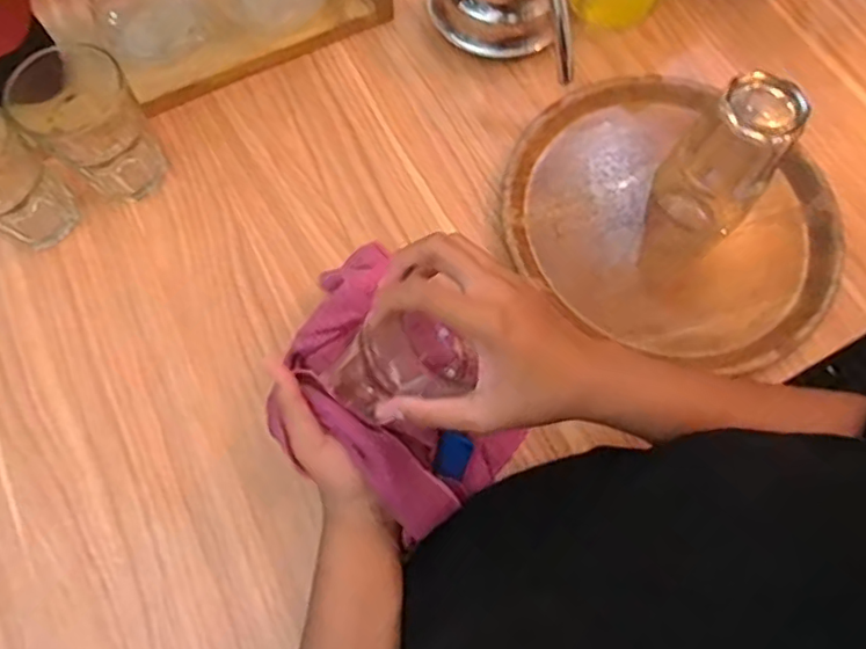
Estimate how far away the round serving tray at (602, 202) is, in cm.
59.3
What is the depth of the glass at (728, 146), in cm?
54.4
